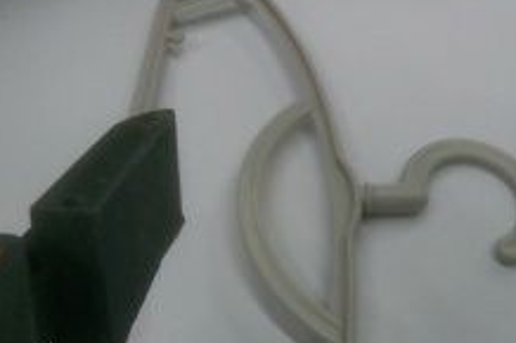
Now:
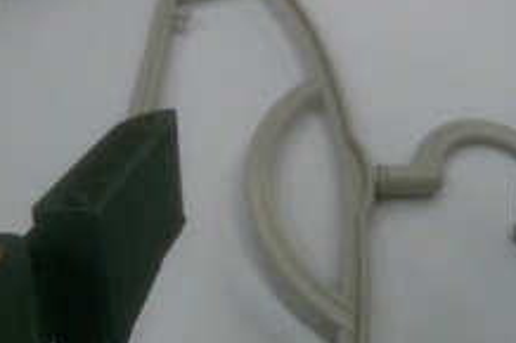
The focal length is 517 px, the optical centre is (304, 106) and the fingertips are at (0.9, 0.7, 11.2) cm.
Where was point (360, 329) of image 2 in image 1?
out of view
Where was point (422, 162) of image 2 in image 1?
[407, 181]
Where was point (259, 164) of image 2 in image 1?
[250, 183]
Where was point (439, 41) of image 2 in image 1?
[425, 62]
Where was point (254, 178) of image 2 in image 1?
[245, 197]
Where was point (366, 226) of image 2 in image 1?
[353, 244]
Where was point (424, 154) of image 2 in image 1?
[410, 174]
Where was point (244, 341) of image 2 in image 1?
out of view
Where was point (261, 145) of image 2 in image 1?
[253, 164]
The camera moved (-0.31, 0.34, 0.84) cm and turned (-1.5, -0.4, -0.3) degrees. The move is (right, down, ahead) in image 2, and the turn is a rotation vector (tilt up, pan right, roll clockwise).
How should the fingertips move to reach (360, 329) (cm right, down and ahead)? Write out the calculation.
In image 1: out of view, so can't triangulate
Depth ≈ 17.0 cm
Right of the camera = (x - centre x) * depth / focal length = (360 - 304) * 17.0 / 517 = 1.8 cm
Down from the camera = (y - centre y) * depth / focal length = (329 - 106) * 17.0 / 517 = 7.3 cm
From the fingertips = (right, down, depth) - fingertips = (1.8, 7.3, 17.0) - (0.9, 0.7, 11.2) = (0.9, 6.6, 5.8) cm
Between the fingers? no
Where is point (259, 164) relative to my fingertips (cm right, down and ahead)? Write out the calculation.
In image 1: (250, 183)
Lens distortion: small
Without the rotation = (250, 183) rotated by (1.5, 0.4, 0.3) degrees = (253, 169)
Shift in x = 253 - 259 = -6 px, too small to triangulate
Depth ≈ 21.6 cm
Right of the camera = (x - centre x) * depth / focal length = (259 - 304) * 21.6 / 517 = -1.9 cm
Down from the camera = (y - centre y) * depth / focal length = (164 - 106) * 21.6 / 517 = 2.4 cm
From the fingertips = (right, down, depth) - fingertips = (-1.9, 2.4, 21.6) - (0.9, 0.7, 11.2) = (-2.8, 1.7, 10.4) cm
Between the fingers? no
